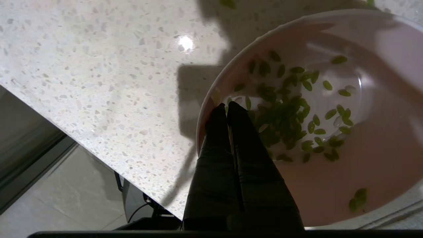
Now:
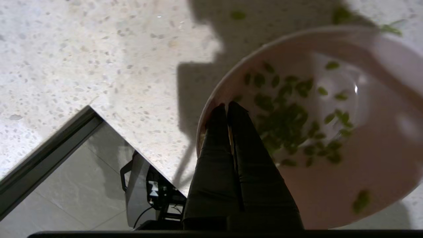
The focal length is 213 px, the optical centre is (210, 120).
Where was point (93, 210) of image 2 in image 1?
[95, 213]
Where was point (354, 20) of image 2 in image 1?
out of view
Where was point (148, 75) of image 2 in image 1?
[41, 30]
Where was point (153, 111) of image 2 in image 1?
[58, 73]
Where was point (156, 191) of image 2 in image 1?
hidden
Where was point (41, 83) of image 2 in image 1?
out of view
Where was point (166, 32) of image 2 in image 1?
out of view
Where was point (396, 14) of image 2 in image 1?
out of view
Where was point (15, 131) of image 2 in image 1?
out of view
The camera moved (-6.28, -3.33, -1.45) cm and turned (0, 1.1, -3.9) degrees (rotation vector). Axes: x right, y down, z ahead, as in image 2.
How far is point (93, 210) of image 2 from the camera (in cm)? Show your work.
In image 1: (95, 213)
Lens distortion: small
Corrected for the turn = (95, 213) rotated by (0, -1.1, 3.9) degrees = (84, 206)
Parallax in x = 84 - 93 = -9 px, too small to triangulate
Estimated depth: about 156.2 cm
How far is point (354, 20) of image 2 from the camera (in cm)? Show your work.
In image 1: out of view, so can't triangulate
Estimated depth: about 12.1 cm
